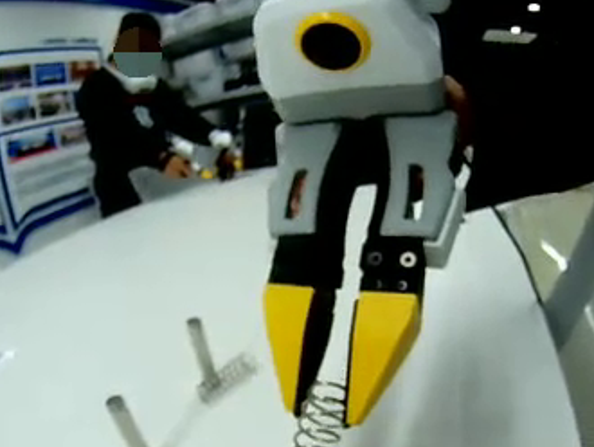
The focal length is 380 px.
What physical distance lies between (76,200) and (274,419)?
2491 mm

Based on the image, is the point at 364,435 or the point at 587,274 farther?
the point at 587,274

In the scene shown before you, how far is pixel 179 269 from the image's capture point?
1.825ft

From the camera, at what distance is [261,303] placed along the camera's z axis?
16.01 inches

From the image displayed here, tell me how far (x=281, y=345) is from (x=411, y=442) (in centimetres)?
12.8

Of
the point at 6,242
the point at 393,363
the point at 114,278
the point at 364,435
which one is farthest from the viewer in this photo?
the point at 6,242

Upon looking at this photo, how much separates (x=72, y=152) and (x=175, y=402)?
2481 mm

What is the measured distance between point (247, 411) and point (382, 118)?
20.5 cm

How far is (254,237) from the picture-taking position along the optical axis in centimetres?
67.3

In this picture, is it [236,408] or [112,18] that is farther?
[112,18]

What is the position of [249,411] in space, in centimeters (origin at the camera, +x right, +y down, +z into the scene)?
(-3.3, 12.8, 23.8)

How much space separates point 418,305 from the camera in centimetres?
12.2

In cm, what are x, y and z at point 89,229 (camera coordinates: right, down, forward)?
(-65.3, -0.6, 108.5)

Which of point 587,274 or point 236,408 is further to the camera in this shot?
point 587,274

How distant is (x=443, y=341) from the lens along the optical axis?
11.44 inches

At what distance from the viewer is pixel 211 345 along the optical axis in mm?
334

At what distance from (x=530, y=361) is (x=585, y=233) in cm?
14.8

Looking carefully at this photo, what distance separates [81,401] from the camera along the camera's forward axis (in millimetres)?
262

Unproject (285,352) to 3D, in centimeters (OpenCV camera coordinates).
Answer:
(-0.4, 4.5, 12.9)

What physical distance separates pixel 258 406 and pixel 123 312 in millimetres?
268

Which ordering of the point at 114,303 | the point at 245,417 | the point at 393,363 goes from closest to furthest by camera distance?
the point at 393,363
the point at 245,417
the point at 114,303

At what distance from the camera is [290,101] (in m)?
0.163

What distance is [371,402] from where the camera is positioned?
115mm
